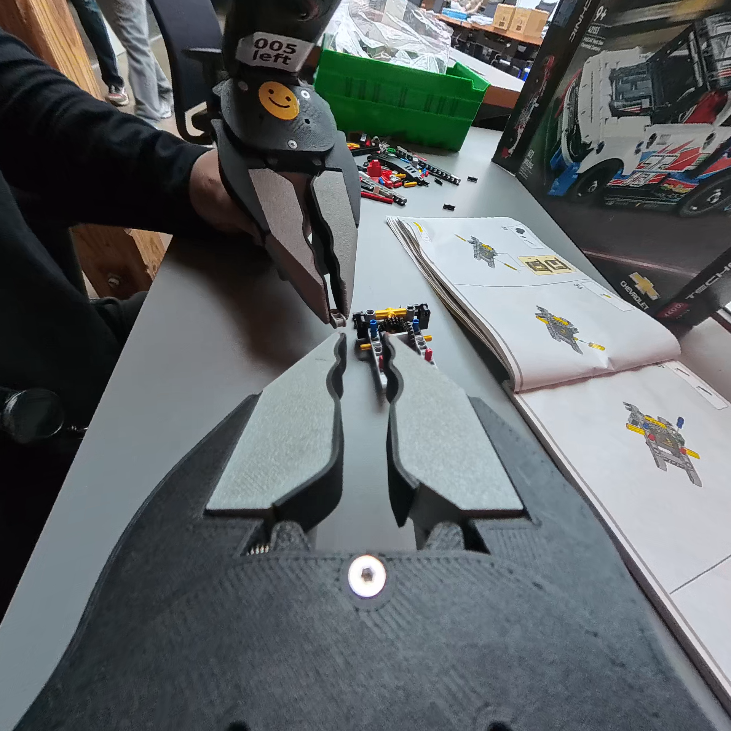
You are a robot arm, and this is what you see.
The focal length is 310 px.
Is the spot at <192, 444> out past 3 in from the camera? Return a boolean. True
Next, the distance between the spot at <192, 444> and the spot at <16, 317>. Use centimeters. Approx. 12.5 cm.
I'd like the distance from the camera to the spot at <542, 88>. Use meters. Approx. 0.482 m.
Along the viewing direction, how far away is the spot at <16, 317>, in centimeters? Approx. 17.6 cm.
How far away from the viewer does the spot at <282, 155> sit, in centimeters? Approx. 19.7 cm.
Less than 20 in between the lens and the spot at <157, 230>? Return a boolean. True
